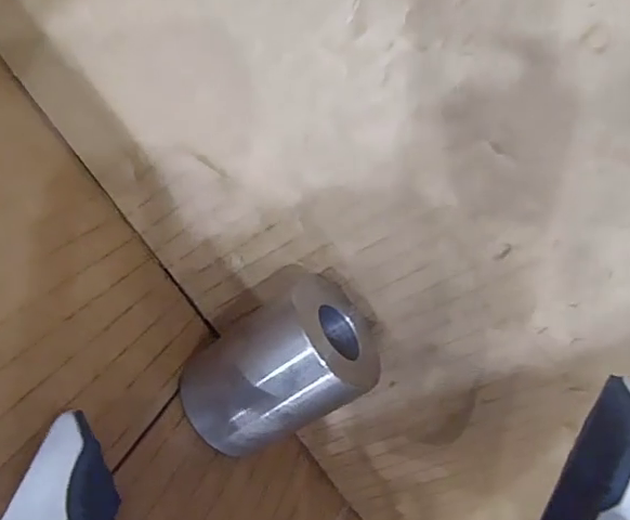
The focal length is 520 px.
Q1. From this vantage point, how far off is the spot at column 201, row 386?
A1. 160 mm

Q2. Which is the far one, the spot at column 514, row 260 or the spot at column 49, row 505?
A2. The spot at column 514, row 260

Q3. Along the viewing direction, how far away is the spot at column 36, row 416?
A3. 121 mm

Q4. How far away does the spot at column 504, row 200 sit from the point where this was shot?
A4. 144 mm

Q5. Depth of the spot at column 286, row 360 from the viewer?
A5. 148 mm

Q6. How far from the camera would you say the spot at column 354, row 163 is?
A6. 150 mm

